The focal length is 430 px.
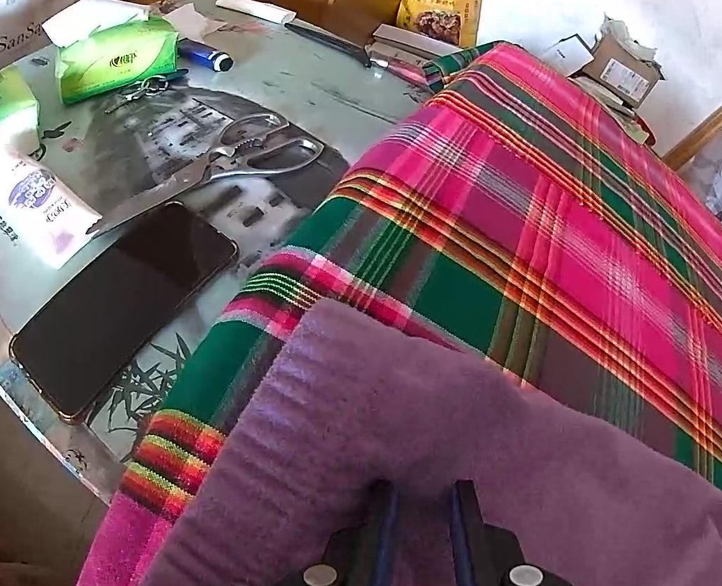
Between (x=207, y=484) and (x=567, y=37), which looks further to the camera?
(x=567, y=37)

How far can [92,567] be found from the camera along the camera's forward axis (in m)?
0.09

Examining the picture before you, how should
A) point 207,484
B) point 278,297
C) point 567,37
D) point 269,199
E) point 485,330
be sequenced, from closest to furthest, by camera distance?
point 207,484, point 278,297, point 485,330, point 269,199, point 567,37

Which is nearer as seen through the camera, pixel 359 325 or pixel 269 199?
pixel 359 325

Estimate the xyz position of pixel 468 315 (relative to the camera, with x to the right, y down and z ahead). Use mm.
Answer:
(44, 9, 173)

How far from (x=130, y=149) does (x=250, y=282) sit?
267 mm

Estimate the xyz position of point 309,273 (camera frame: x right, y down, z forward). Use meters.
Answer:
(-0.019, -0.008, 0.160)

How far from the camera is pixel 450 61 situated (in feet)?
1.57

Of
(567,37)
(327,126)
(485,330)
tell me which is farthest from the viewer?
(567,37)

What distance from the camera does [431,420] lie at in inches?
4.19

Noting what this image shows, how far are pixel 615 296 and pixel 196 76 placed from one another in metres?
0.46

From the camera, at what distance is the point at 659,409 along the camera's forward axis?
0.615 feet

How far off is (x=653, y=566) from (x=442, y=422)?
11.0cm

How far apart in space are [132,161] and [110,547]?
1.047 ft

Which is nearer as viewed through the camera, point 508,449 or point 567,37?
point 508,449

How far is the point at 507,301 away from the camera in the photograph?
0.19m

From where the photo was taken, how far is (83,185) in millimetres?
290

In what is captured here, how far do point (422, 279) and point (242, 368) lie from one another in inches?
3.25

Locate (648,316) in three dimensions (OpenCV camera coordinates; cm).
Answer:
(18.3, 0.7, 22.9)

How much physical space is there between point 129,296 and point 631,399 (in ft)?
0.99

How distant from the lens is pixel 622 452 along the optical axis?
0.439 feet

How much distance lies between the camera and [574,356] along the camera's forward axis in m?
0.18

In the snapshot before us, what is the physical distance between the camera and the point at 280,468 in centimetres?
9.2
